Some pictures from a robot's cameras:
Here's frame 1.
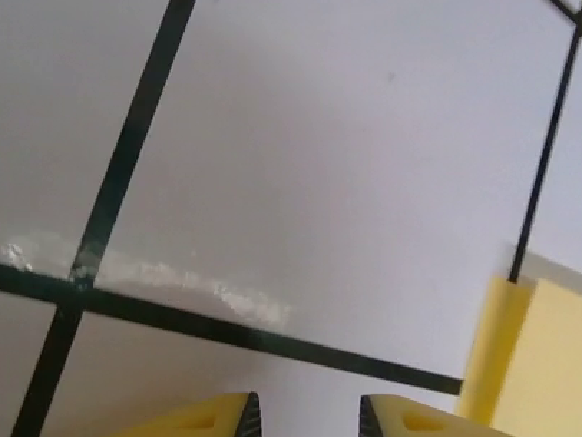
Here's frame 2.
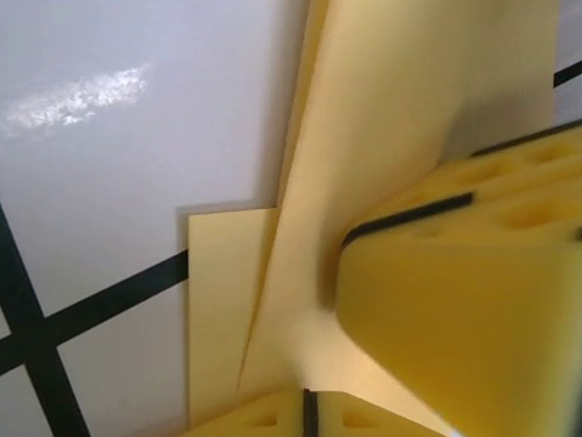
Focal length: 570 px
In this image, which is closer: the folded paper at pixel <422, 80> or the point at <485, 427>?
the point at <485, 427>
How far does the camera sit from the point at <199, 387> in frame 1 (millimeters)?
99 millimeters
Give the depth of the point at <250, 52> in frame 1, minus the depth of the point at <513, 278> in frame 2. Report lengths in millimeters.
31 millimeters
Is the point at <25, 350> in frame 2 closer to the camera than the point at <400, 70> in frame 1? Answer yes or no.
yes
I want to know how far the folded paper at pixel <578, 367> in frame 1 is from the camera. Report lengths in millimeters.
158 millimeters
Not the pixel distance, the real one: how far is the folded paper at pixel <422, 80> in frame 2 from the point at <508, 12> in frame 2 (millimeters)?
41 millimeters
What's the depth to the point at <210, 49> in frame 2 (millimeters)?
78 millimeters
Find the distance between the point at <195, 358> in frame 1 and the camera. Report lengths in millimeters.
98 millimeters
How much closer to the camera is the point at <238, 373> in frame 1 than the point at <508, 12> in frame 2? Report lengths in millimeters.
27 millimeters
